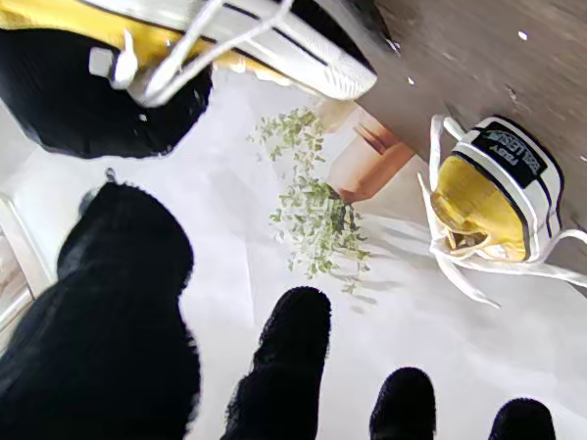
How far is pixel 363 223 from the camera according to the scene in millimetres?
651

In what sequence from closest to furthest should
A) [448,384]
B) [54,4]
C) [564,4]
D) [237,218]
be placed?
[564,4]
[54,4]
[448,384]
[237,218]

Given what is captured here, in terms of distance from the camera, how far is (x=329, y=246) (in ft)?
2.180

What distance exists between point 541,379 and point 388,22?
1.198 feet

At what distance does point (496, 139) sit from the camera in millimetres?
289

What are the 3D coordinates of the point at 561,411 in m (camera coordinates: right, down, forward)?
(0.249, 0.179, 0.474)

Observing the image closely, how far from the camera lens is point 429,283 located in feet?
1.916

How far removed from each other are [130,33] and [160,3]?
0.021 metres

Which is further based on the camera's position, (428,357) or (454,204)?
(428,357)

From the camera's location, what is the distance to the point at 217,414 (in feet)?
2.199

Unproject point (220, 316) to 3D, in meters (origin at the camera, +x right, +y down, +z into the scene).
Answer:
(-0.091, 0.123, 0.709)

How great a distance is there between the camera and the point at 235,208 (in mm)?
749

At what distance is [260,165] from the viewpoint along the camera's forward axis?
751 millimetres

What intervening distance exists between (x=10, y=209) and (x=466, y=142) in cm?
83.7

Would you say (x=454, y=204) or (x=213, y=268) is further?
(x=213, y=268)

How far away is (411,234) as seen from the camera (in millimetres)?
615

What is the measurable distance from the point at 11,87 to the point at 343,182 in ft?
1.491

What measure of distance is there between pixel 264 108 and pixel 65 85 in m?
0.513

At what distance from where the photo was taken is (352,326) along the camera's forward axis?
0.617m

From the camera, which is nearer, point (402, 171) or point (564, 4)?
point (564, 4)

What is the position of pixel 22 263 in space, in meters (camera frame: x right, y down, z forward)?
(-0.409, 0.065, 0.882)

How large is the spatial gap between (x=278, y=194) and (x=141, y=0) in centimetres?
48.7

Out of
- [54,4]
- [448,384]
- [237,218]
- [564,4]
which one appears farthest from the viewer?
[237,218]
